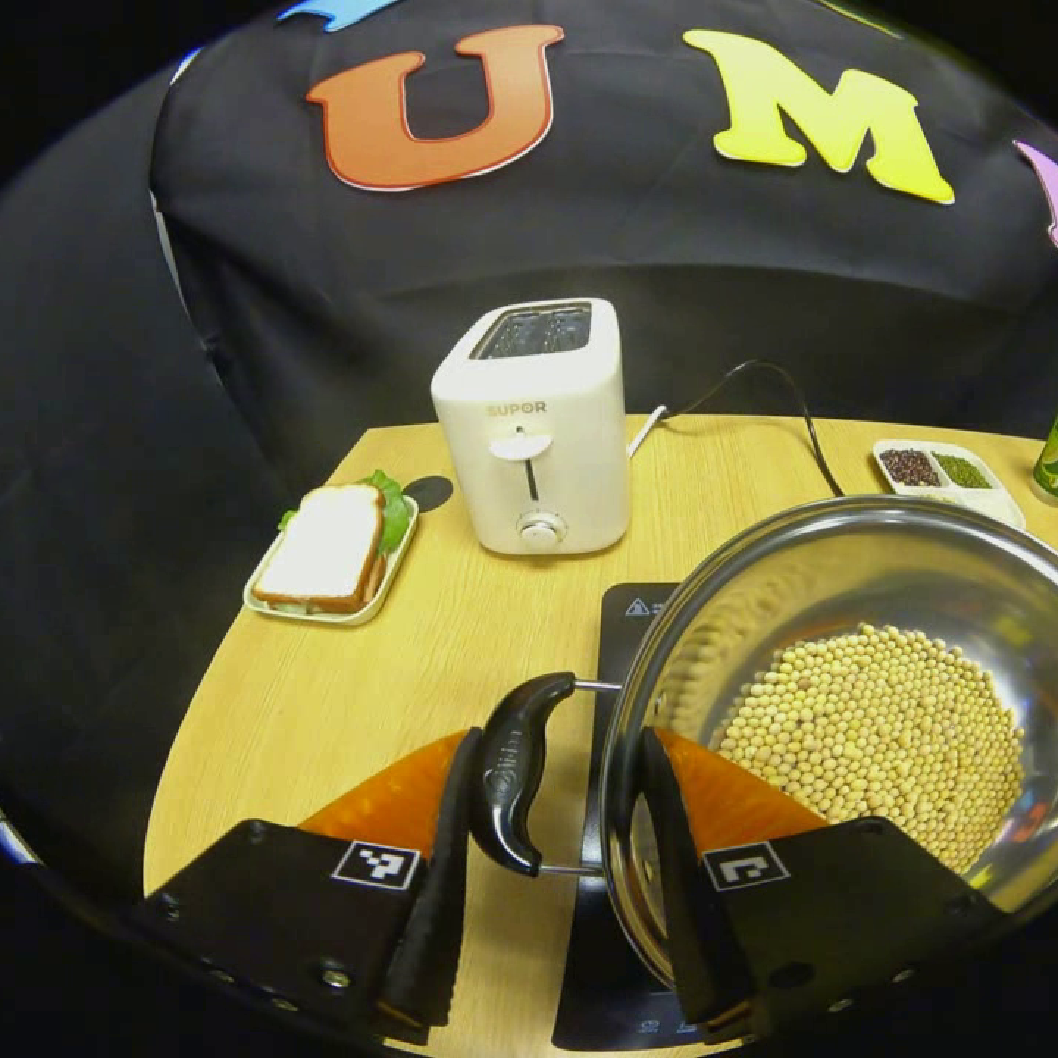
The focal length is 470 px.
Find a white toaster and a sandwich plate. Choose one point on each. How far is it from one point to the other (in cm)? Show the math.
White toaster: pixel (529, 379), depth ≈ 26.0 cm
Sandwich plate: pixel (315, 619), depth ≈ 30.5 cm
Offset across the image ≈ 24.0 cm
Depth offset = 30.5 - 26.0 = 4.5 cm
Straight-line distance = sqrt(offset across the image^2 + depth offset^2) = sqrt(24.0^2 + 4.5^2) = 24.4 cm
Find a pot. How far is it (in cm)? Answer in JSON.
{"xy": [882, 560], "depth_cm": 19.7}
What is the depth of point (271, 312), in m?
0.456
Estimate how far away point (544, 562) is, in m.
0.363
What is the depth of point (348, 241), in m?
0.404
